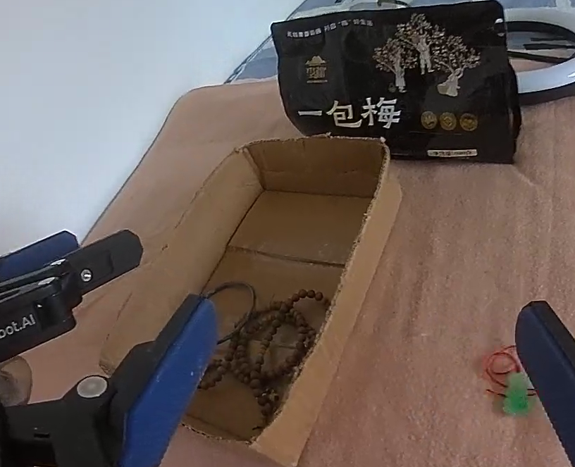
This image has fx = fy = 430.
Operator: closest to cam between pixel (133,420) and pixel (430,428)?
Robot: Pixel (133,420)
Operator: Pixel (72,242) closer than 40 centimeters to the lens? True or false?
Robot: True
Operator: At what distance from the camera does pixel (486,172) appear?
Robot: 35.8 centimeters
